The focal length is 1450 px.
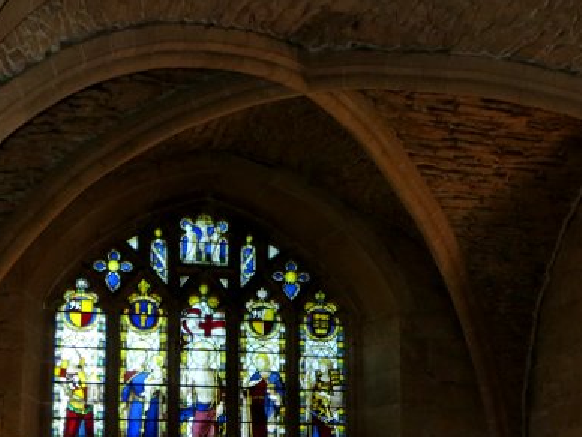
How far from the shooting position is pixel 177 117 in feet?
33.3

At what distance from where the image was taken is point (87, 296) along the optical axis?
12.9m

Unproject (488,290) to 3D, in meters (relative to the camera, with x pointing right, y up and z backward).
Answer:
(1.69, -0.61, -12.35)

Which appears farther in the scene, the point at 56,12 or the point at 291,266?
the point at 291,266

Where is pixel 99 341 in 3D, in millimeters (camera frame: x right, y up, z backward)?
(-1684, -1090, -12876)

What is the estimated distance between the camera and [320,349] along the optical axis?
1356 centimetres

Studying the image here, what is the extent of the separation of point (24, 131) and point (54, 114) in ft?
0.87

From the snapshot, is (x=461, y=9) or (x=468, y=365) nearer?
(x=461, y=9)

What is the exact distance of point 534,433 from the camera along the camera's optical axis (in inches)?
494

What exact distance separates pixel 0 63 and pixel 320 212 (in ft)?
19.7

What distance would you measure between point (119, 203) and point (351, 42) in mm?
4175

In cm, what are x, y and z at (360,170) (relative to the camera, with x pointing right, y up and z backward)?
(60, 41, -1251)

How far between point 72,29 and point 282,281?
20.2 feet

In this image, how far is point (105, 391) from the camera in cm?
1276

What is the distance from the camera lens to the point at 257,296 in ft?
44.0

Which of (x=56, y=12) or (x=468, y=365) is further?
(x=468, y=365)

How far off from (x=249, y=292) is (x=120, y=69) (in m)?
5.55

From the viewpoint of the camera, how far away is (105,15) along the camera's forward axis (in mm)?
7751

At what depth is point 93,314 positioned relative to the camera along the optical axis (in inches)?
509

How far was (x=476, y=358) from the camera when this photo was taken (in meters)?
12.6

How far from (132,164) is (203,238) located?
1.22 metres
